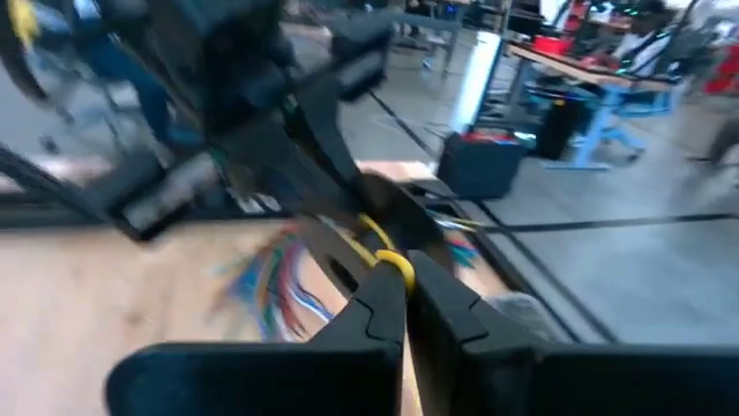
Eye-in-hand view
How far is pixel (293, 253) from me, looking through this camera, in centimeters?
46.3 cm
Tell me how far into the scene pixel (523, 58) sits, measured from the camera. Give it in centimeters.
314.3 cm
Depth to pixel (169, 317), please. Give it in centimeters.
37.1 cm
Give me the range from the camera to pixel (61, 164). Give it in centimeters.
55.9 cm
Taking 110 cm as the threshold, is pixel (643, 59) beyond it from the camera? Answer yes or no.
yes
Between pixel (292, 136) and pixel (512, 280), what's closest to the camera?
pixel (292, 136)
